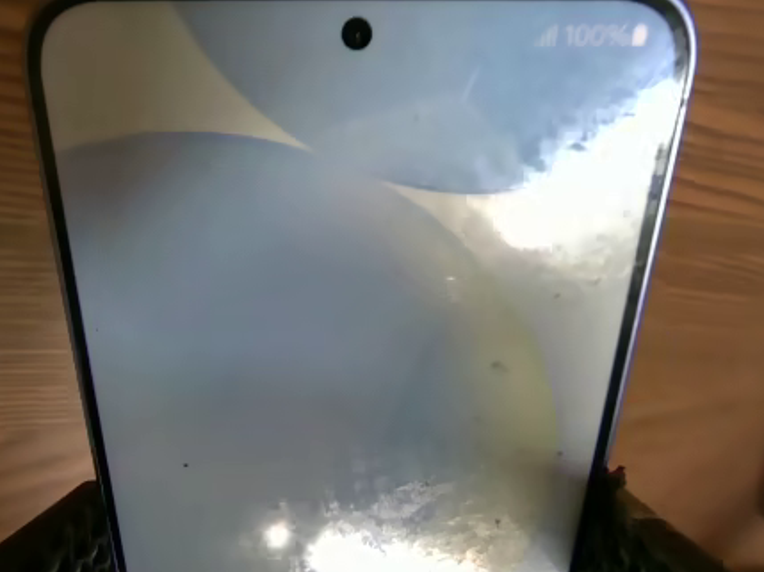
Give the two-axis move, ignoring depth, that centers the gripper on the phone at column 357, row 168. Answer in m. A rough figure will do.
Right 0.00 m; up 0.06 m
